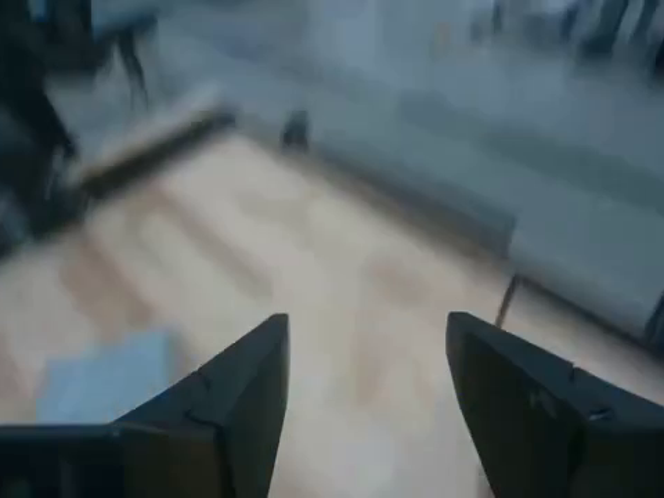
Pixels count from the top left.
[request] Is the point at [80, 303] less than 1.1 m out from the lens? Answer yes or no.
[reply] yes
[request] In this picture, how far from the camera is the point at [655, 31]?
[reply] approximately 2.27 m
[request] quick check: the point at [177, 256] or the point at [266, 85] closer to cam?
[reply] the point at [177, 256]
